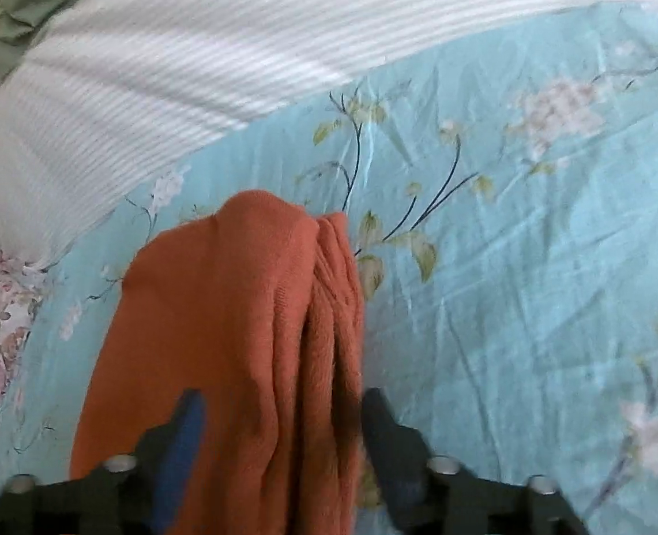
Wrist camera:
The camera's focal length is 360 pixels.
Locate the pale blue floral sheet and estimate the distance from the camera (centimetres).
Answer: [543, 283], 12.7 centimetres
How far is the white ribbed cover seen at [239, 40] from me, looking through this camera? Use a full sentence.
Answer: From the viewpoint of this photo, the white ribbed cover seen at [239, 40] is 28.9 centimetres away.
